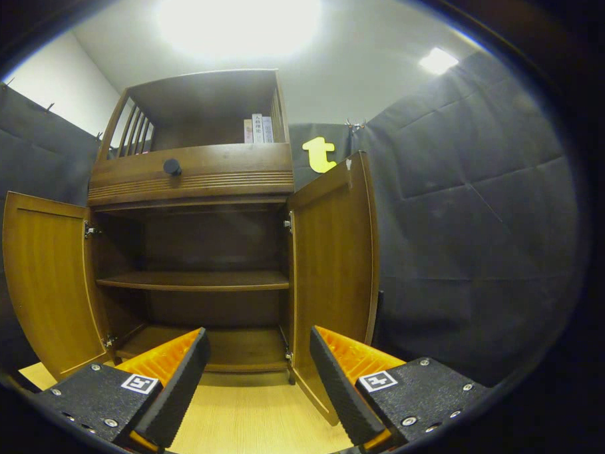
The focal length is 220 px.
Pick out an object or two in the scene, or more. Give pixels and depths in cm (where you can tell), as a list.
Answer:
- brown wooden shoe cabinet (191, 179): 42.3 cm
- tabletop (250, 415)

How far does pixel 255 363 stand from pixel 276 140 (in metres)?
0.773

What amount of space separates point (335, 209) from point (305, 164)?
101.4 centimetres

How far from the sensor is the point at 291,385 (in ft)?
1.579

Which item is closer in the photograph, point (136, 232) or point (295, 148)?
point (136, 232)

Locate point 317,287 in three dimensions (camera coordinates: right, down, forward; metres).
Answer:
(0.028, 0.118, 0.358)

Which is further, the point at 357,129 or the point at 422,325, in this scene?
the point at 357,129

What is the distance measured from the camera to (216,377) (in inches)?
19.08

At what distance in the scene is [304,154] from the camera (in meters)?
1.240

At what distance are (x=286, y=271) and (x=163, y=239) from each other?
49.8 centimetres

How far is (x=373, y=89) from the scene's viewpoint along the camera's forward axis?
1279 mm

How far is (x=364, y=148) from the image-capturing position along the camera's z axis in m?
1.139

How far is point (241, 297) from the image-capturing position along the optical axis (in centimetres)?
75.1

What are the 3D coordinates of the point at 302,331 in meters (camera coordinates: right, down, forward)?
(0.010, 0.260, 0.419)

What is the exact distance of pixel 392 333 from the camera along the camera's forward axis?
0.787 metres

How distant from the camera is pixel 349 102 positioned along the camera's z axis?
1329mm

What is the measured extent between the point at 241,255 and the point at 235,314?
27.5 cm

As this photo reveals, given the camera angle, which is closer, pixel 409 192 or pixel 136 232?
pixel 136 232
